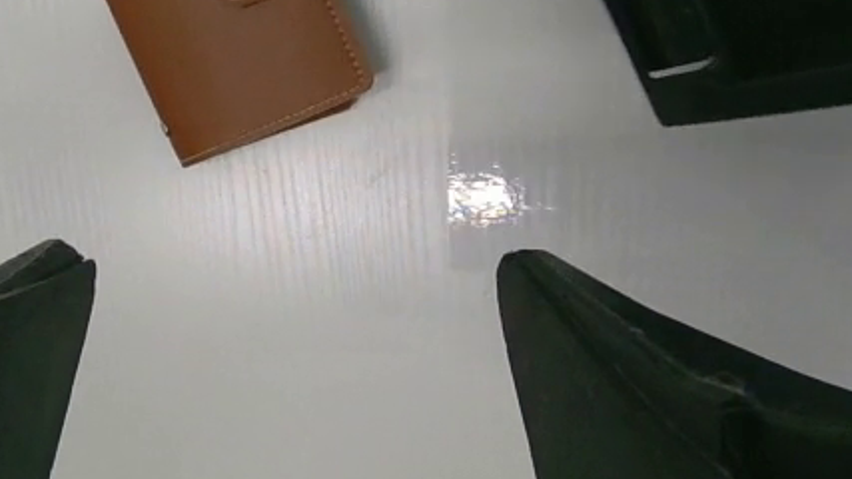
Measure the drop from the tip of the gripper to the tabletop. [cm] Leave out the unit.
13.7
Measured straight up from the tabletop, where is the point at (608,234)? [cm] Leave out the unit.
0.0
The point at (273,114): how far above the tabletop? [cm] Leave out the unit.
1.9
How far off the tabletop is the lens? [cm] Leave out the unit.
27.0
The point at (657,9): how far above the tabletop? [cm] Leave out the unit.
4.4
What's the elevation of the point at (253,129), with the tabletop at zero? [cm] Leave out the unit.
1.8
